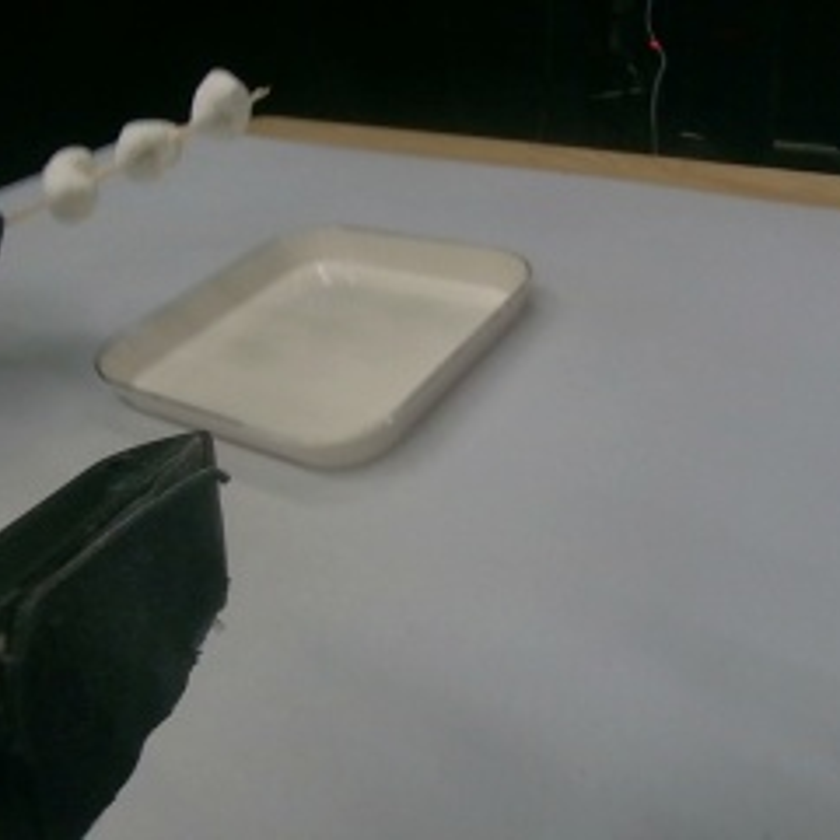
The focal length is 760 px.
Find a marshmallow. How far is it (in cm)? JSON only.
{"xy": [152, 138], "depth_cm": 28.8}
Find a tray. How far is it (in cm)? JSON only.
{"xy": [299, 358], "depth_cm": 33.0}
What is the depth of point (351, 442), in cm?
25.6
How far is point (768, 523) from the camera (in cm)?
23.1
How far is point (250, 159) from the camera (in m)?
0.564
